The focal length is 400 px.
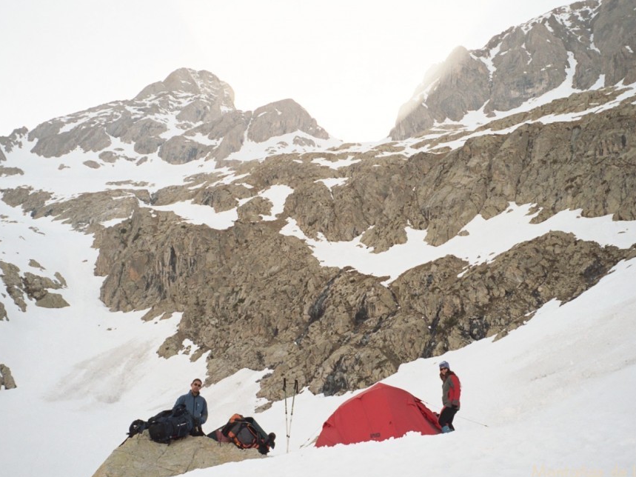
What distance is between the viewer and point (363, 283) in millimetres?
42918

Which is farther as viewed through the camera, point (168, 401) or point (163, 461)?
point (168, 401)

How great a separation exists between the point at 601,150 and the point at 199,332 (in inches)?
1990

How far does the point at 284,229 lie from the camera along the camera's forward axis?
57787 mm

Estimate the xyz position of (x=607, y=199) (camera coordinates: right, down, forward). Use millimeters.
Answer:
(27748, -3728, 38206)

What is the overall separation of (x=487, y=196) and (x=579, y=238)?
48.7ft

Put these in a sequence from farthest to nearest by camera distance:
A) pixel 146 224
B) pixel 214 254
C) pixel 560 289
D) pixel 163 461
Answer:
pixel 146 224 > pixel 214 254 > pixel 560 289 > pixel 163 461

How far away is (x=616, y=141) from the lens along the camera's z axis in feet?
144

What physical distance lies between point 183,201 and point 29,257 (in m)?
27.8

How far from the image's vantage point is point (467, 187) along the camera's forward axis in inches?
1999

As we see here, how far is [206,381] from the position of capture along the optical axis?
3973cm

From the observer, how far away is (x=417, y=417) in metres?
11.8

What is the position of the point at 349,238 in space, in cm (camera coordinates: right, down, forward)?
(446, -5, 5569)

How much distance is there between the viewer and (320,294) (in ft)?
149

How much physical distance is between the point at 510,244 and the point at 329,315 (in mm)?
19120

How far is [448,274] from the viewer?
38884 mm

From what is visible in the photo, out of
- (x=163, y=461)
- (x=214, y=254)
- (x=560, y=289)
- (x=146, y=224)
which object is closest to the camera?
(x=163, y=461)

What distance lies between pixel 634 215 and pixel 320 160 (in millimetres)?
53191

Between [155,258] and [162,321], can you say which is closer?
[162,321]

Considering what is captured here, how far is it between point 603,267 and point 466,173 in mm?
24819

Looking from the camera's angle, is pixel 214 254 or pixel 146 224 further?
pixel 146 224

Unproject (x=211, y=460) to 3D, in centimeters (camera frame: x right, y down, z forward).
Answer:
(-277, 576, 1025)

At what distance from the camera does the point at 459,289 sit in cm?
3607
